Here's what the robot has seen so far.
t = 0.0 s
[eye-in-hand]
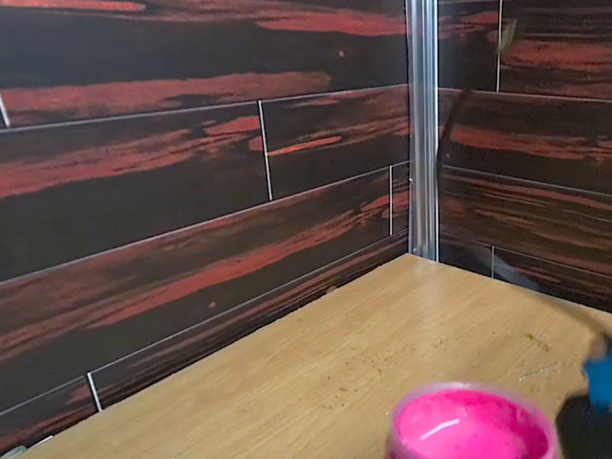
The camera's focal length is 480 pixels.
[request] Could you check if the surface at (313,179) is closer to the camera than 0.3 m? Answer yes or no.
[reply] no
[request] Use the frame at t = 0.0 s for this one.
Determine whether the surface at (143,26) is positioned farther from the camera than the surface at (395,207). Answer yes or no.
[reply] no
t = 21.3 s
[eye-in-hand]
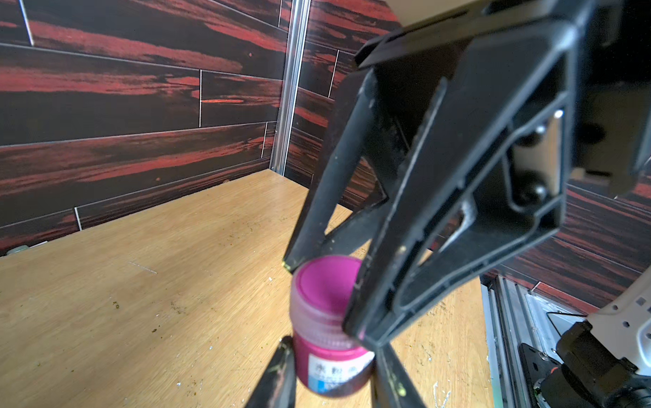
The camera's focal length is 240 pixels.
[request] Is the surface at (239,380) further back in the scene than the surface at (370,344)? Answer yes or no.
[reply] yes
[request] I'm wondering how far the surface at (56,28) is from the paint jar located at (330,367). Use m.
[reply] ~0.476 m
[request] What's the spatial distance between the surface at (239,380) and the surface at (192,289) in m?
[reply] ~0.154 m
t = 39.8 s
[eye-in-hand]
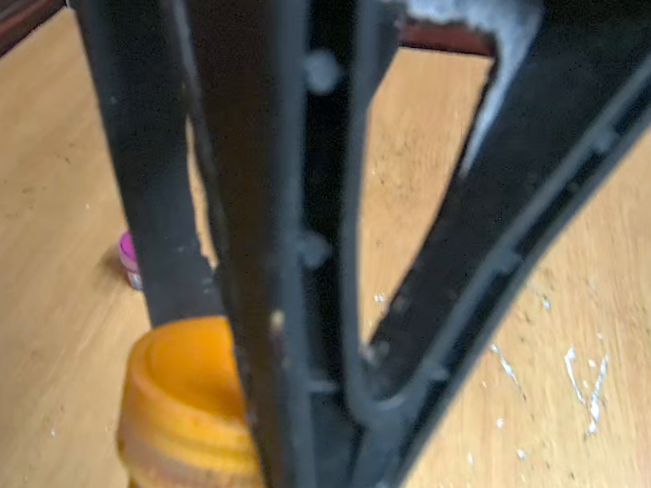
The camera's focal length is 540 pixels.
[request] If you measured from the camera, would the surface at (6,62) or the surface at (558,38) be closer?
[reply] the surface at (558,38)
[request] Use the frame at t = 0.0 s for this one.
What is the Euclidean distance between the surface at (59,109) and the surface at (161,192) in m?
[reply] ~0.104 m
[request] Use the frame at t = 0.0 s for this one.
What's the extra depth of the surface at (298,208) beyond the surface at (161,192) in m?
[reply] ~0.114 m
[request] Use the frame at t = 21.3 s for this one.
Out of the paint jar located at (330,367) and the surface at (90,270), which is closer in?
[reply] the paint jar located at (330,367)
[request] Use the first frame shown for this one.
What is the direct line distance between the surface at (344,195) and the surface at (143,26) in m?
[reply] ~0.309 m
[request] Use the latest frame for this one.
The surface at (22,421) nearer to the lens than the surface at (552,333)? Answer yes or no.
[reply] yes
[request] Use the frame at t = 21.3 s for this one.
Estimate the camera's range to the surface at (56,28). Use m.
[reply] ~0.304 m
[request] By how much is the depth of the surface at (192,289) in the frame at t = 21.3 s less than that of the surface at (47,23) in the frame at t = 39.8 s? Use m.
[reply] 0.261 m
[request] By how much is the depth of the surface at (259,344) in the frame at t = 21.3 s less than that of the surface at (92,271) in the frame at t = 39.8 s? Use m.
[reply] 0.054 m
